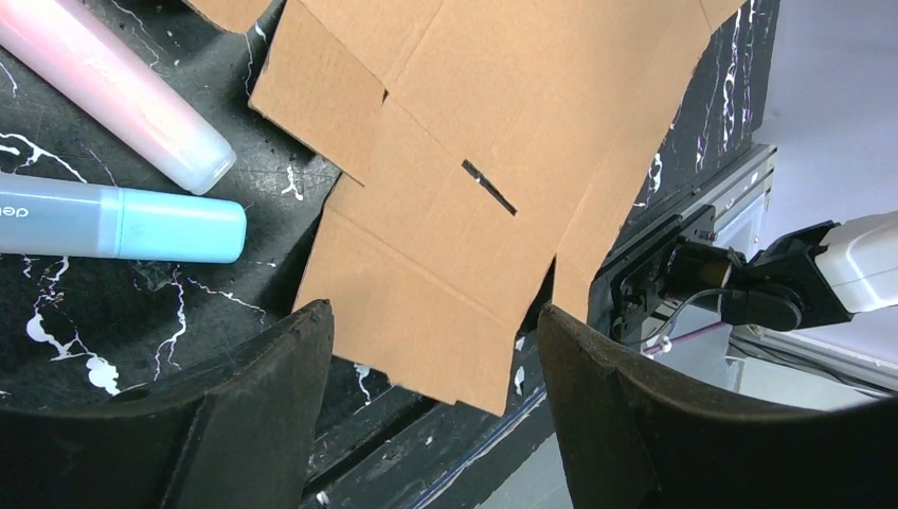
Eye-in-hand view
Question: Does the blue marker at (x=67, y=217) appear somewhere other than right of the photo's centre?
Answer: yes

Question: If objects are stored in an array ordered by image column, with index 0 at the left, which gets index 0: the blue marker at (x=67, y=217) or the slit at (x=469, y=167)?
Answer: the blue marker

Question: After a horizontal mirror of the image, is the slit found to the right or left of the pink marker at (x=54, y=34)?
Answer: left

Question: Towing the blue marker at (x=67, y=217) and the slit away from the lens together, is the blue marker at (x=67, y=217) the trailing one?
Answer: yes

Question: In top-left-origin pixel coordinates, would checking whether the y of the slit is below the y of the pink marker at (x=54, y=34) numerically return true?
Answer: no

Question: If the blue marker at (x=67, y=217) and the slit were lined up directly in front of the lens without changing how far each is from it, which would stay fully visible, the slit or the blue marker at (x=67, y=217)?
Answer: the blue marker

